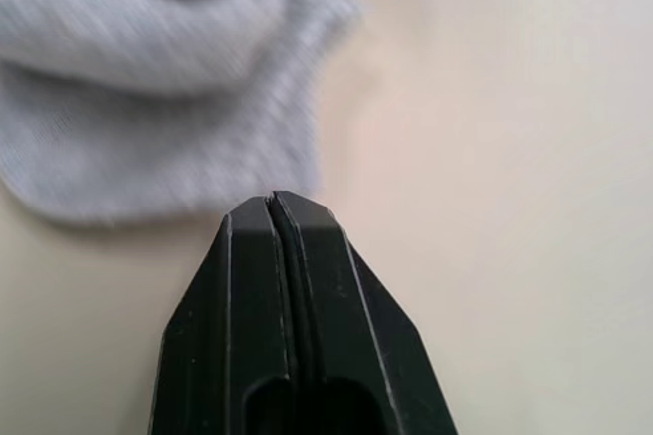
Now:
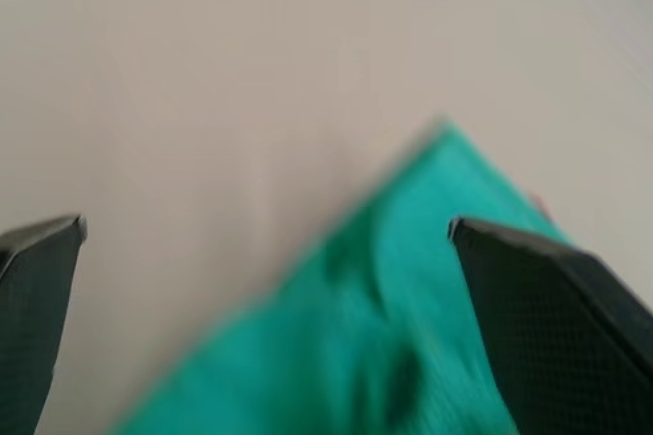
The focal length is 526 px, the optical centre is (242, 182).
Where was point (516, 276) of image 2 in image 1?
on the gripper
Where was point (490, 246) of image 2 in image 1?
on the gripper
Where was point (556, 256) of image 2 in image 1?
on the gripper
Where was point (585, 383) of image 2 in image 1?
on the gripper
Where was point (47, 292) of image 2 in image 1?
on the gripper
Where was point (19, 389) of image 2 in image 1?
on the gripper
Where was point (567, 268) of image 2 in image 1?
on the gripper
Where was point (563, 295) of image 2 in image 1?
on the gripper
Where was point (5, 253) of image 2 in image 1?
on the gripper
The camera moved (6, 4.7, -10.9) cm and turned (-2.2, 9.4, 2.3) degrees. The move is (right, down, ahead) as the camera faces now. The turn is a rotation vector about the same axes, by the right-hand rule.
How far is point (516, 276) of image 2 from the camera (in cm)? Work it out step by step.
Same point in image 1: it moves with the camera, so can't triangulate
Estimated depth ≈ 8.0 cm
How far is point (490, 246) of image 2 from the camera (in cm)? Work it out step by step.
Same point in image 1: it moves with the camera, so can't triangulate
Estimated depth ≈ 8.9 cm
